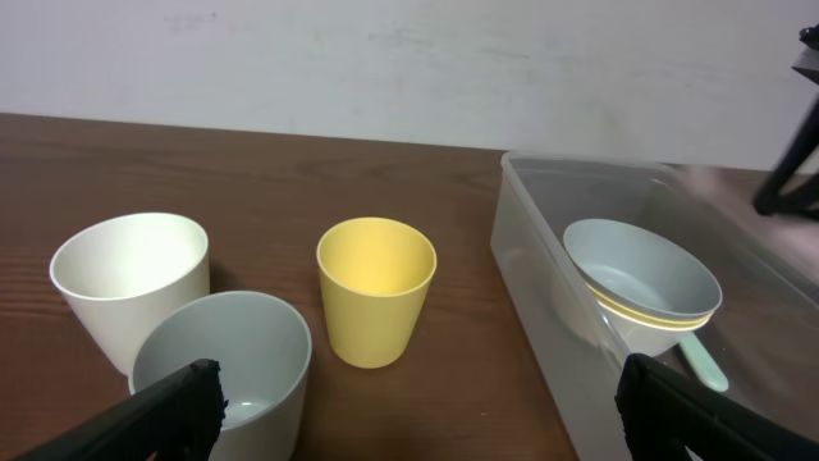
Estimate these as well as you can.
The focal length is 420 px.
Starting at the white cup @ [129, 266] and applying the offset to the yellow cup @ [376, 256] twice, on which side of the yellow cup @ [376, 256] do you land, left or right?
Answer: right
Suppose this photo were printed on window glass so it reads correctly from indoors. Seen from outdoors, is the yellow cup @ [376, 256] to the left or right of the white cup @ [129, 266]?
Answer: left
